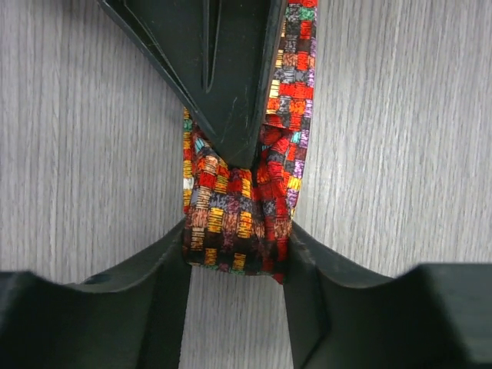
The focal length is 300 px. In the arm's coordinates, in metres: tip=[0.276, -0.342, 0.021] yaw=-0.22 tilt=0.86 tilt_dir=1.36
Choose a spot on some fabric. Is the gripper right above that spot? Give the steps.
Fabric: pixel (240, 209)
Going straight down, the gripper lands at: (239, 223)
Gap right in the picture ≈ 0.001 m
Gap up in the picture ≈ 0.009 m
Picture right, in the arm's axes = (cos(yaw), sin(yaw)) = (cos(-0.22), sin(-0.22)) = (0.976, -0.218)
Picture up, in the arm's axes = (-sin(yaw), cos(yaw)) = (0.218, 0.976)
Move = gap right · picture right + gap up · picture up = 0.001 · (0.976, -0.218) + 0.009 · (0.218, 0.976) = (0.003, 0.009) m
Goal = tip + move = (0.276, -0.342) + (0.003, 0.009) = (0.279, -0.333) m
Distance to move = √(0.003² + 0.009²) = 0.009 m
Lined up (within 0.02 m)? 0.009 < 0.02, so yes
